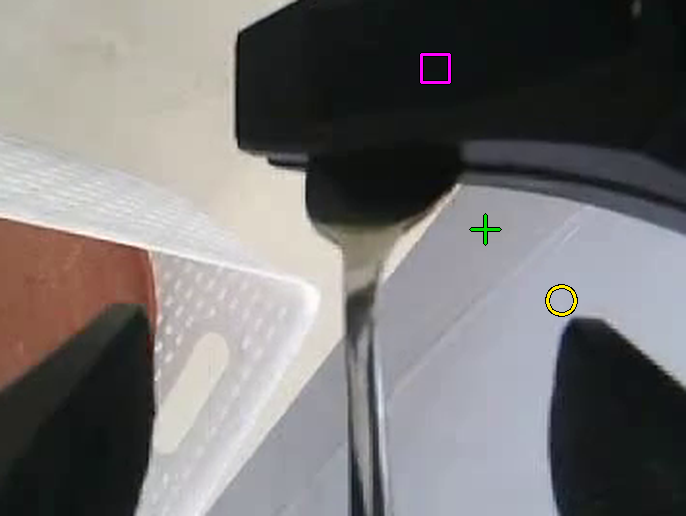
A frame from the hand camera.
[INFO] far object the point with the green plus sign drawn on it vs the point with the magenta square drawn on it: The point with the green plus sign drawn on it
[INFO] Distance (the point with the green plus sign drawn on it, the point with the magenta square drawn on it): 754 millimetres
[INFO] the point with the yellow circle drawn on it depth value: 827 millimetres
